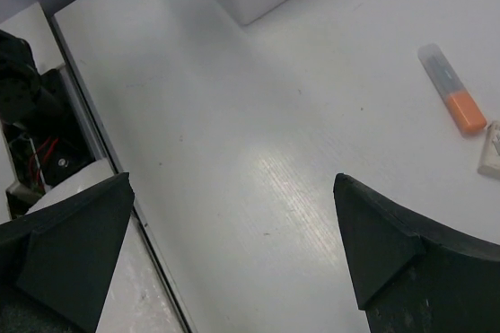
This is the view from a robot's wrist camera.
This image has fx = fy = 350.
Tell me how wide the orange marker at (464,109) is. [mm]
24mm
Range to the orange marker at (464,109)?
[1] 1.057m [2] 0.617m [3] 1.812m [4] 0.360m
4
